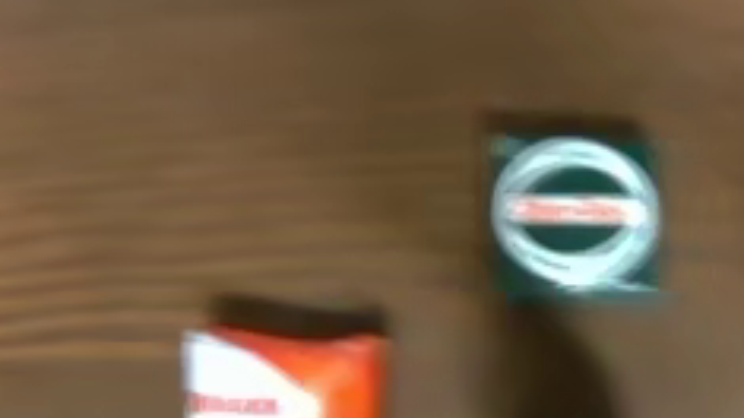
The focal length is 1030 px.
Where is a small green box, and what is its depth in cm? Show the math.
Location: (574, 207)
Endpoints: (492, 215), (660, 215)
Size in pixels = 660 - 492 = 168 px
Actual size ≈ 6.3 cm
Distance = focal length × actual size / size in pixels = 1030 × 6.3 / 168 = 38.6 cm
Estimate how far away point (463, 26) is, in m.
0.43
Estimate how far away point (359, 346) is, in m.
0.37
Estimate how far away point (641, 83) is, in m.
0.43
